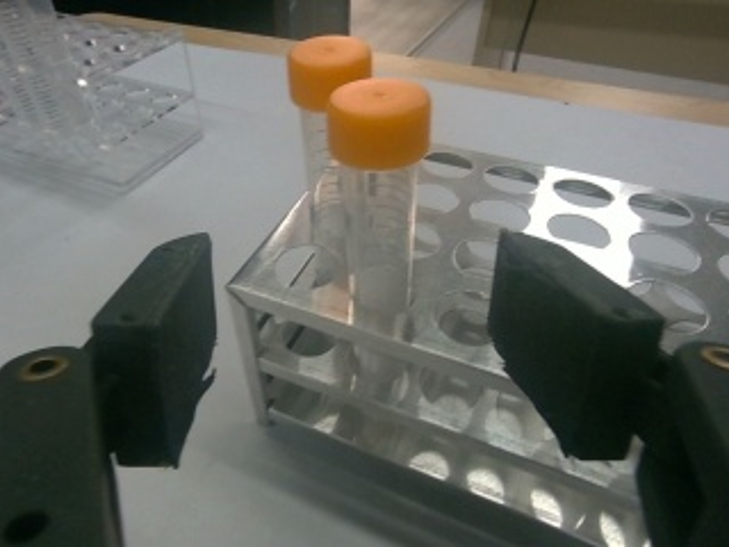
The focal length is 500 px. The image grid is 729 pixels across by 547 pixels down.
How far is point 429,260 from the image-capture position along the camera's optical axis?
0.147 m

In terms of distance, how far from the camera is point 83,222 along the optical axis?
26.9 centimetres

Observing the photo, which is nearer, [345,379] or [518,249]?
[518,249]

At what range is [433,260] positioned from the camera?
147mm

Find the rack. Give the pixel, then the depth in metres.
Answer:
(634, 260), 0.150 metres

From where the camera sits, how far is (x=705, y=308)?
135mm

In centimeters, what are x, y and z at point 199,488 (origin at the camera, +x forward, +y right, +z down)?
(16.6, -5.7, 7.5)

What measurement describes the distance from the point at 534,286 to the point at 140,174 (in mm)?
276

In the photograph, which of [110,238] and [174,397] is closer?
[174,397]

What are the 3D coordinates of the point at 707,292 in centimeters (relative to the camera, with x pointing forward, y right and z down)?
(14.1, 9.1, 0.5)

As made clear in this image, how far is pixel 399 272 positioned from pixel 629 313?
59 millimetres

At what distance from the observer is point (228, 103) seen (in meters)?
0.383

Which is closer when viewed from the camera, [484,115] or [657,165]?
[657,165]

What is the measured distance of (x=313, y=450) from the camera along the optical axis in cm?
18.0

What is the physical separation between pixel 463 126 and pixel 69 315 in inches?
11.19

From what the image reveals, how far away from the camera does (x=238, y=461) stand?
0.174m

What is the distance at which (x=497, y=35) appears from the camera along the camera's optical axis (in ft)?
4.735

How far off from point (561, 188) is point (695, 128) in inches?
10.33
